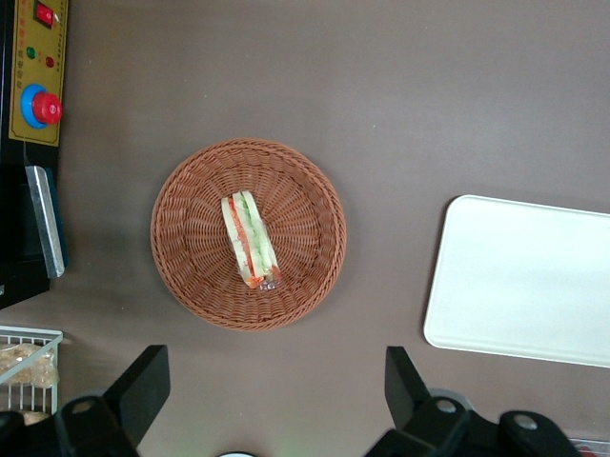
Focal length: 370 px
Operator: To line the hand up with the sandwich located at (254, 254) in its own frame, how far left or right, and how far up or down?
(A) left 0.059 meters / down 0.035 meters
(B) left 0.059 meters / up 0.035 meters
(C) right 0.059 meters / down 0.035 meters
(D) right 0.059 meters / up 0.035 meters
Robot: A
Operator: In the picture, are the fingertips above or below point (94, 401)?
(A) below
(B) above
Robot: B
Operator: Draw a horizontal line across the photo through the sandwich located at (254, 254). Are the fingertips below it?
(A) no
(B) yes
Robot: B
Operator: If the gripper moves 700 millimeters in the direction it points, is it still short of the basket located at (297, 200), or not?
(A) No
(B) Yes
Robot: A
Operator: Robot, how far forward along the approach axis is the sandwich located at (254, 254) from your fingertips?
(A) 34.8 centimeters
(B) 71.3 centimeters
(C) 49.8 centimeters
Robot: A
